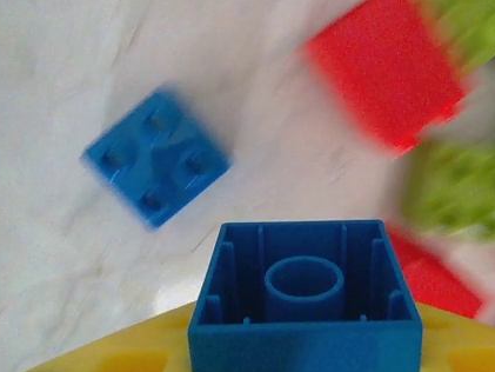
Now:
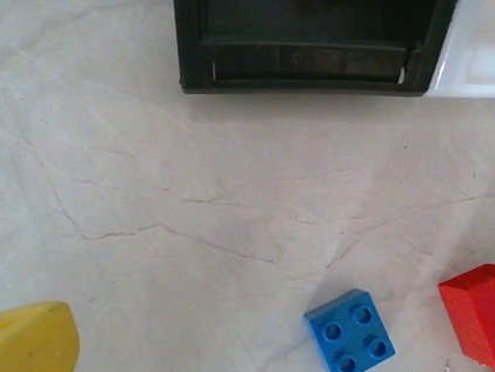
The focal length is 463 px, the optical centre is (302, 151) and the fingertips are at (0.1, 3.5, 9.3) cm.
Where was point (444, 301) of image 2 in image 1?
[315, 68]
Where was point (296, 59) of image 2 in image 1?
out of view
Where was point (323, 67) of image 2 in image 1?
out of view
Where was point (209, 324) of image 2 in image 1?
out of view
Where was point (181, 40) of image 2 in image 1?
out of view
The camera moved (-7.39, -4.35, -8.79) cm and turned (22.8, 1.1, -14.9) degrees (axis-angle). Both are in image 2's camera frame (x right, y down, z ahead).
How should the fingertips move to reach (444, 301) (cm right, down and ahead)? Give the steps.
Same point in image 1: (315, 68)
Lens distortion: small
Corrected for the turn = (315, 68) rotated by (-22.8, -1.1, 14.9) degrees = (303, 258)
Parallax in x = 303 − 444 = -141 px
Pixels from centre = 303 − 302 = 1 px
Depth = (focal length × move right − pixels from centre × move ahead) / parallax = (463 × (-7.39) − 1 × (-8.79)) / (-141) = (-3421.57 − (-8.79)) / (-141) = -3412.78 / (-141) = 24.2 cm
Right of the camera = (x − centre x) × depth / focal length = (444 − 302) × 24.2 / 463 = 7.4 cm
Down from the camera = (y − centre y) × depth / focal length = (301 − 151) × 24.2 / 463 = 7.8 cm
Offset = (right, down, depth) − fingertips = (7.4, 7.8, 24.2) − (0.1, 3.5, 9.3) = (7.3, 4.3, 14.9) cm
Is that point where the fingertips would close? no
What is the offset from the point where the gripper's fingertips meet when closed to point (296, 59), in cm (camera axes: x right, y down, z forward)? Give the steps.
Same point in image 1: out of view, so can't triangulate
Depth by eye ≈ 21.2 cm
Right of the camera = (x − centre x) × depth / focal length = (296 − 302) × 21.2 / 463 = -0.3 cm
Down from the camera = (y − centre y) × depth / focal length = (59 − 151) × 21.2 / 463 = -4.2 cm
Offset = (right, down, depth) − fingertips = (-0.3, -4.2, 21.2) − (0.1, 3.5, 9.3) = (-0.4, -7.7, 11.9) cm
Is that point where the fingertips would close? no
